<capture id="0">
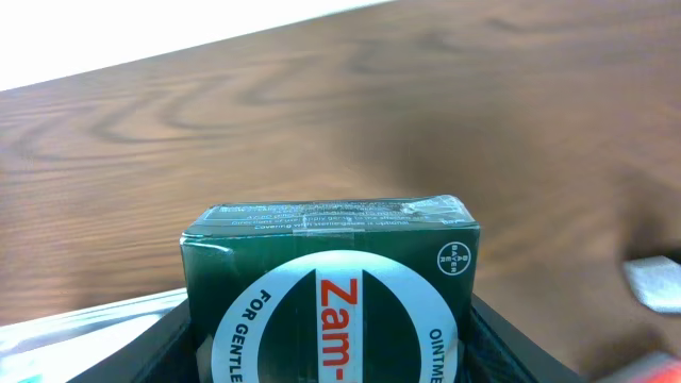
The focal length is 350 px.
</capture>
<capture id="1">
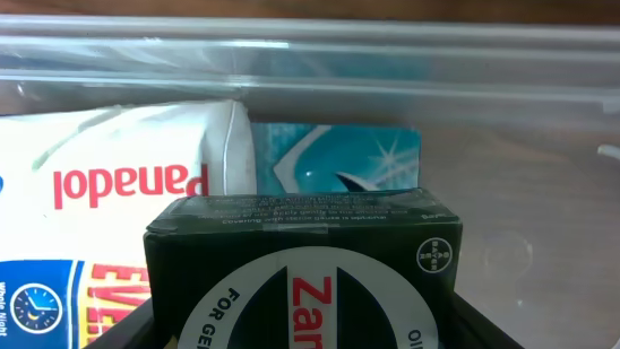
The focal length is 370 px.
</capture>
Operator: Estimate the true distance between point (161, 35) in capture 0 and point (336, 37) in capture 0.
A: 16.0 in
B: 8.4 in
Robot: B
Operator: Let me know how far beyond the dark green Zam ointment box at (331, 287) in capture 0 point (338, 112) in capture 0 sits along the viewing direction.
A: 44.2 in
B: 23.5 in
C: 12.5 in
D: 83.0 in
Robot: C
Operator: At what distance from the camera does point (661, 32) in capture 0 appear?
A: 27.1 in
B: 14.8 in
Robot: B
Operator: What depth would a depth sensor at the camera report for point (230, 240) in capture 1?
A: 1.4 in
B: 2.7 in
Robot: B
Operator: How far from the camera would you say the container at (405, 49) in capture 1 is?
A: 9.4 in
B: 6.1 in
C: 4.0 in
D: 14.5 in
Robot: B
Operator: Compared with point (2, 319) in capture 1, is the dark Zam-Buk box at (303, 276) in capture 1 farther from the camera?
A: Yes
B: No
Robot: B
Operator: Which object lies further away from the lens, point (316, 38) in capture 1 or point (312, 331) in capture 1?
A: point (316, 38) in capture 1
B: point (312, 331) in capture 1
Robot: A
